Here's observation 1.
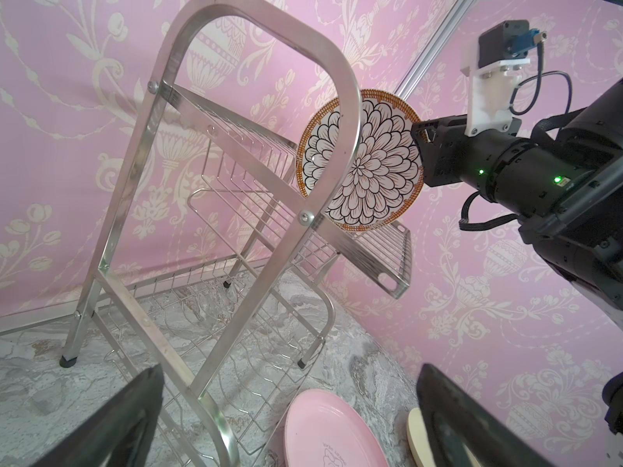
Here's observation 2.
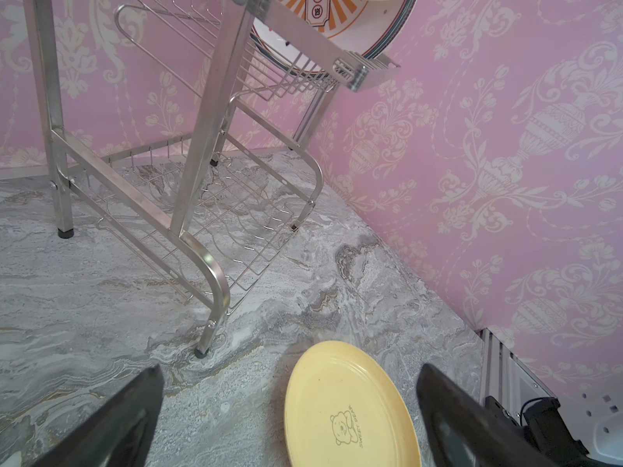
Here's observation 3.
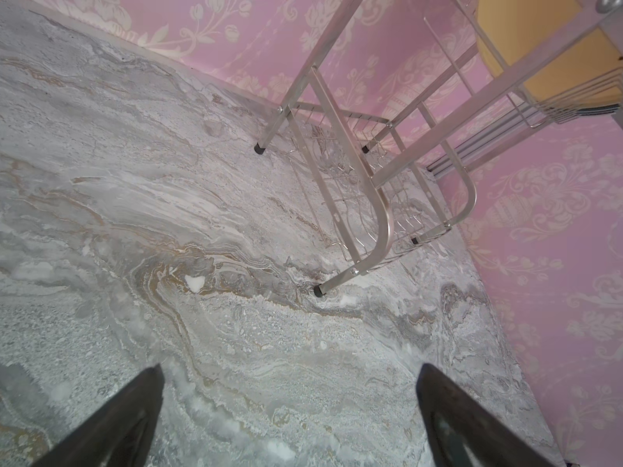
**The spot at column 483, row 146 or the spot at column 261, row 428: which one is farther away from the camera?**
spot at column 483, row 146

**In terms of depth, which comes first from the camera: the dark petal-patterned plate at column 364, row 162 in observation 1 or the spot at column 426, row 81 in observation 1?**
dark petal-patterned plate at column 364, row 162 in observation 1

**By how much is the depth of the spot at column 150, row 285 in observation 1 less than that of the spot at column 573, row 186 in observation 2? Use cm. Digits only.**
10.8

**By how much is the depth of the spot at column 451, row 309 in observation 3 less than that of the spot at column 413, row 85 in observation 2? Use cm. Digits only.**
9.6

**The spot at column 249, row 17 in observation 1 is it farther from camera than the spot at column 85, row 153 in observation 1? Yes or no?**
no

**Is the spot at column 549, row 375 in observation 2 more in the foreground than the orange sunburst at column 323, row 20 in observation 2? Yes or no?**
no

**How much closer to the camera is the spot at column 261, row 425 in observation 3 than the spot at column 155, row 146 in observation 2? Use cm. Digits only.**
12.7

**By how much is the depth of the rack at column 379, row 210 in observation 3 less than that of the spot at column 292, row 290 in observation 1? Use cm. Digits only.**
48.0

